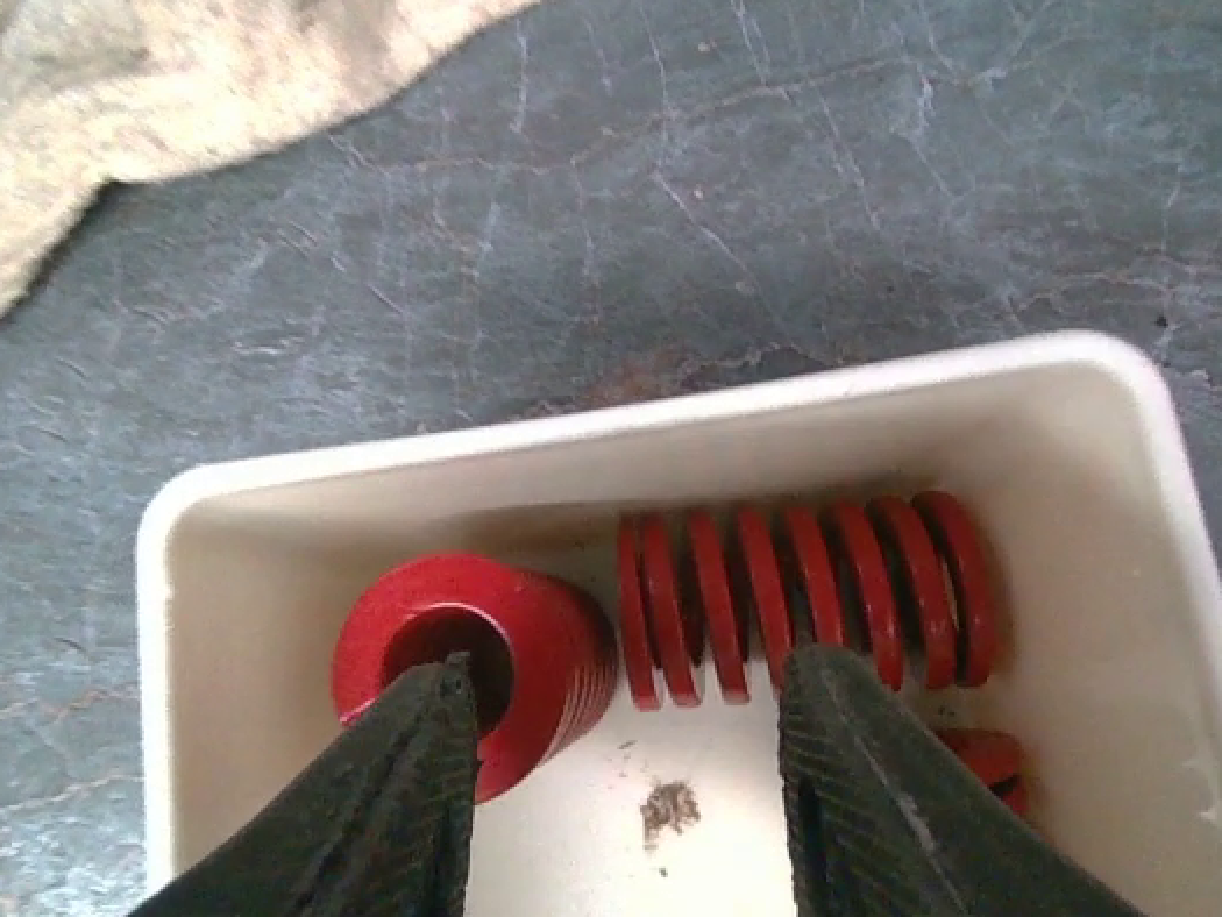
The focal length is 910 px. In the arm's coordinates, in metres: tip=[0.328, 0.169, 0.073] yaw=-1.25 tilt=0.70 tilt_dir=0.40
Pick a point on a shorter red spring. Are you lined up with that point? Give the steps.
Shorter red spring: at (534, 655)
Going straight down, the gripper lands at: (629, 675)
Error right in the picture ≈ -0.010 m
Error up in the picture ≈ 0.005 m
Picture right, in the arm's axes = (cos(yaw), sin(yaw)) = (cos(-1.25), sin(-1.25)) = (0.315, -0.949)
Picture up, in the arm's axes = (-sin(yaw), cos(yaw)) = (0.949, 0.315)
Move = error right × picture right + error up × picture up = -0.010 × (0.315, -0.949) + 0.005 × (0.949, 0.315) = (0.002, 0.011) m
New position = tip + move = (0.328, 0.169) + (0.002, 0.011) = (0.330, 0.180) m
Length of the move = √(0.002² + 0.011²) = 0.011 m
Lined up (within 0.02 m)? 0.011 < 0.02, so yes
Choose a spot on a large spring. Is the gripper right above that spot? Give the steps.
Large spring: at (808, 599)
Going straight down, the gripper lands at: (629, 675)
Error right in the picture ≈ 0.026 m
Error up in the picture ≈ 0.011 m
Picture right, in the arm's axes = (cos(yaw), sin(yaw)) = (cos(-1.25), sin(-1.25)) = (0.315, -0.949)
Picture up, in the arm's axes = (-sin(yaw), cos(yaw)) = (0.949, 0.315)
Move = error right × picture right + error up × picture up = 0.026 × (0.315, -0.949) + 0.011 × (0.949, 0.315) = (0.019, -0.021) m
New position = tip + move = (0.328, 0.169) + (0.019, -0.021) = (0.347, 0.148) m
Length of the move = √(0.019² + (-0.021)²) = 0.028 m
Lined up (within 0.02 m)? 0.028 ≥ 0.02, so no
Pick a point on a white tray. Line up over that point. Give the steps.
White tray: at (208, 536)
Going straight down, the gripper lands at: (629, 675)
Error right in the picture ≈ -0.048 m
Error up in the picture ≈ 0.019 m
Picture right, in the arm's axes = (cos(yaw), sin(yaw)) = (cos(-1.25), sin(-1.25)) = (0.315, -0.949)
Picture up, in the arm's axes = (-sin(yaw), cos(yaw)) = (0.949, 0.315)
Move = error right × picture right + error up × picture up = -0.048 × (0.315, -0.949) + 0.019 × (0.949, 0.315) = (0.003, 0.052) m
New position = tip + move = (0.328, 0.169) + (0.003, 0.052) = (0.331, 0.221) m
Length of the move = √(0.003² + 0.052²) = 0.052 m
Already lined up (within 0.02 m)? 0.052 ≥ 0.02, so no
